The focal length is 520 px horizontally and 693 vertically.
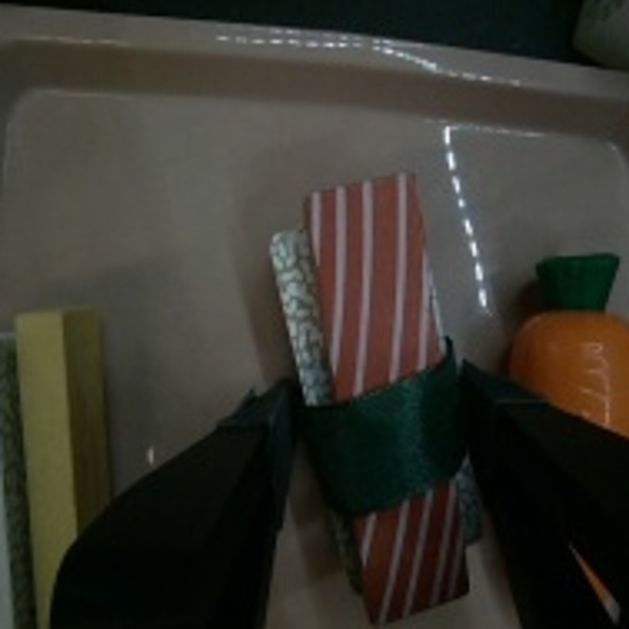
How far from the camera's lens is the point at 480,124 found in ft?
0.47

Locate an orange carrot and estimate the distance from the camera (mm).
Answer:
(587,377), 115 mm

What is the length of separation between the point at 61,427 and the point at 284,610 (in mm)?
66

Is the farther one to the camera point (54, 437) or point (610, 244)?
point (610, 244)

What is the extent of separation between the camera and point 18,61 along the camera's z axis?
13.0 centimetres

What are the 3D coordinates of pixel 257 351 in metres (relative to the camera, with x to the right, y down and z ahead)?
(-0.015, 0.007, 0.138)

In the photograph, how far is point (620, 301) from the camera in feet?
0.47

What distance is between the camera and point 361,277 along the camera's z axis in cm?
11.3

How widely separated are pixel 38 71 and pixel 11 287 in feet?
0.13

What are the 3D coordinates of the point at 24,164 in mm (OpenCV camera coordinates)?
(-72, -28, 135)

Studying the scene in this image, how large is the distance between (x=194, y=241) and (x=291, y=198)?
0.03 m

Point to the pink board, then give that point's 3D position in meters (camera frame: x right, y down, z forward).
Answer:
(324,61), at (0.003, -0.048, 0.133)

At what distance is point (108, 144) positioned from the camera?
5.36 inches

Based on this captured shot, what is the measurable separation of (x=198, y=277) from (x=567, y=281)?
0.306 ft

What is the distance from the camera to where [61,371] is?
107 millimetres

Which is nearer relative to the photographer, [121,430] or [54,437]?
[54,437]

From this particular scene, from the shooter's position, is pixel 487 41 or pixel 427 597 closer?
pixel 427 597

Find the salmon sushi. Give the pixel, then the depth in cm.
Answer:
(367, 304), 11.3 cm

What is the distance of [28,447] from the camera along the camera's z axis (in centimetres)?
10.7

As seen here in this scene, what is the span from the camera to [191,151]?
0.451ft
